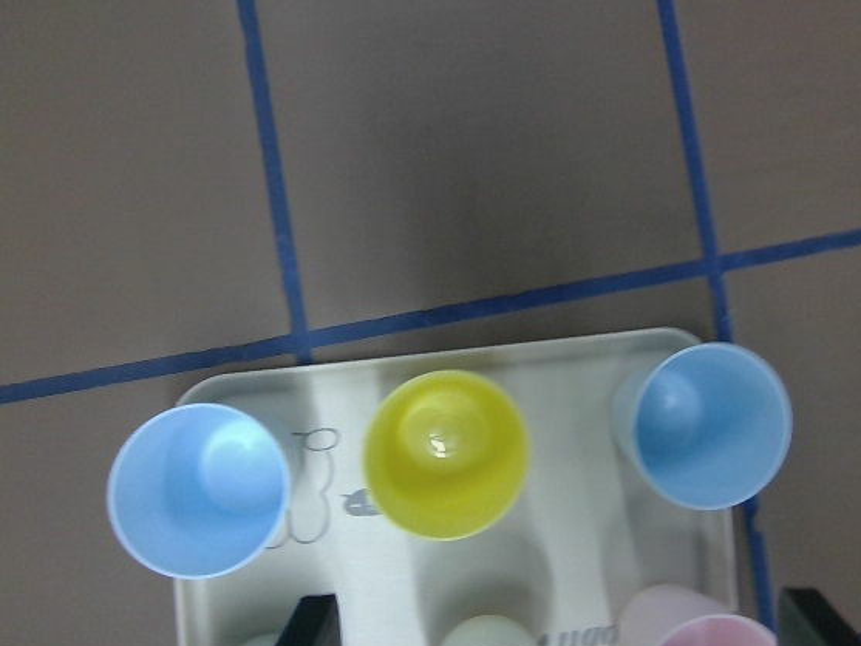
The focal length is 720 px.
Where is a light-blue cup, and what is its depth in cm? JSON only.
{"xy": [197, 489], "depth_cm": 37.9}
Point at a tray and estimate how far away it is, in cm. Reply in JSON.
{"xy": [585, 538], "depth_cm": 41.3}
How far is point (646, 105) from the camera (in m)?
0.424
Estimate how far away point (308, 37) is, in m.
0.406
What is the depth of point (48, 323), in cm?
39.0
